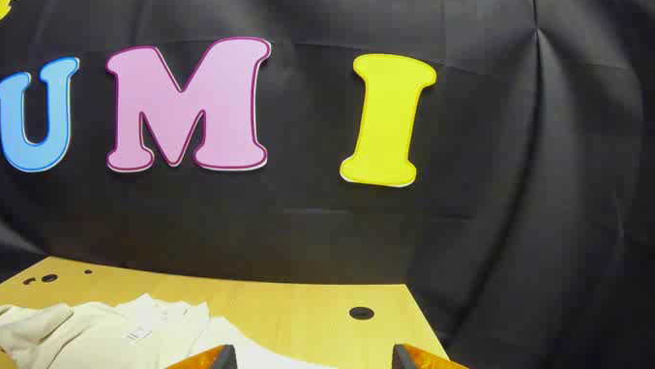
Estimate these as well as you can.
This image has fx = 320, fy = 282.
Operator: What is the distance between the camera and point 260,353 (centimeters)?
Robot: 43.1 cm
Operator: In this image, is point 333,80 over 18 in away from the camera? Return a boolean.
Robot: true
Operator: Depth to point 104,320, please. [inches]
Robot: 18.0 in
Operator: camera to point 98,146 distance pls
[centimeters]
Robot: 56.6 cm
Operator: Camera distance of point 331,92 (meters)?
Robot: 0.618 m
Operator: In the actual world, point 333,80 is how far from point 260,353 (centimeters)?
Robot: 60.0 cm
